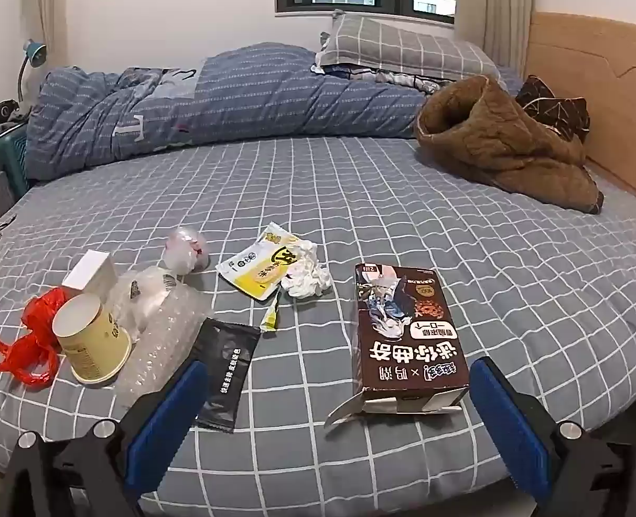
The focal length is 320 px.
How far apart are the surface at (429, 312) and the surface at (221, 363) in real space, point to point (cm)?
About 20.3 centimetres apart.
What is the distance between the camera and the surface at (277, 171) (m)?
Close to 0.732 metres.
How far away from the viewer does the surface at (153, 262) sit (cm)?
The surface at (153, 262) sits about 44.1 centimetres away.
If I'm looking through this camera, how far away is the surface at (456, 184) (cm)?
It's about 65.4 centimetres away.
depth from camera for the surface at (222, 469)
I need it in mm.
Roughly 215 millimetres from the viewpoint.
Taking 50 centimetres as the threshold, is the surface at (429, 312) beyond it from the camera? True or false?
false
